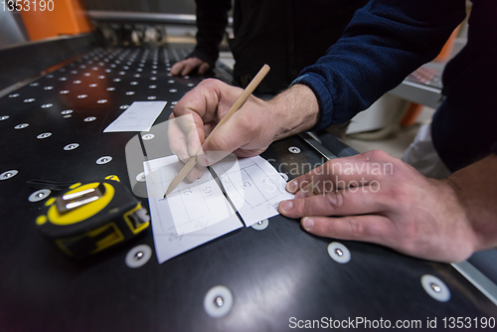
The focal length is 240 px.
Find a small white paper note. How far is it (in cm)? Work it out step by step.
Location: (185, 210)
Endpoints: (146, 162), (209, 241)
Apparent size = √((209 - 146)² + (241 - 162)²) = 101 px
Physical size ≈ 8.9 cm
Distance = focal length · physical size / apparent size = 240 · 8.9 / 101 = 21.1 cm
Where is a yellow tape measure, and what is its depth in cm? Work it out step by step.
Location: (92, 217)
Endpoints: (39, 228), (144, 209)
Apparent size = √((144 - 39)² + (228 - 209)²) = 107 px
Physical size ≈ 7.4 cm
Distance = focal length · physical size / apparent size = 240 · 7.4 / 107 = 16.6 cm
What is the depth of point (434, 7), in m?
0.29
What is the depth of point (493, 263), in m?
0.19
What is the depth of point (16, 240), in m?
0.18
